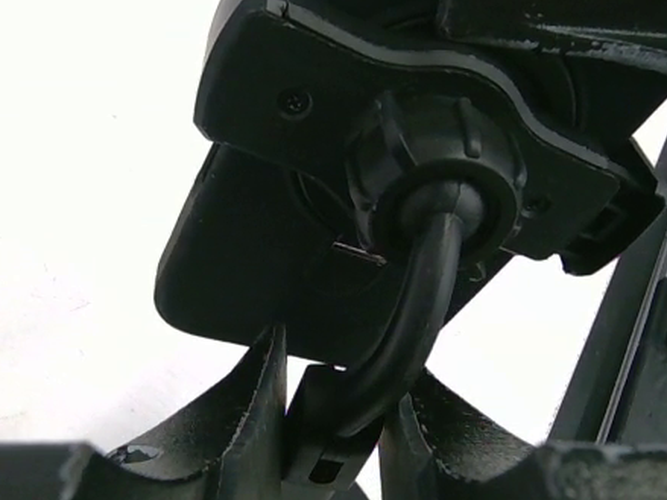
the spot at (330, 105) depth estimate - 3.9 in.
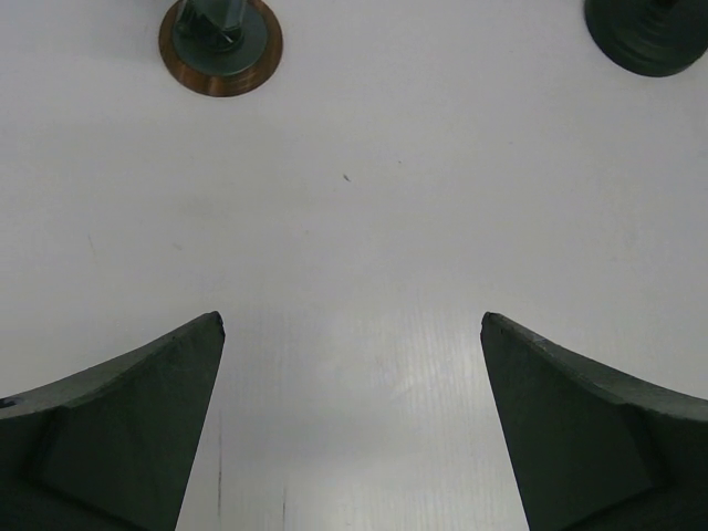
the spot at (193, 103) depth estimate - 12.7 in.
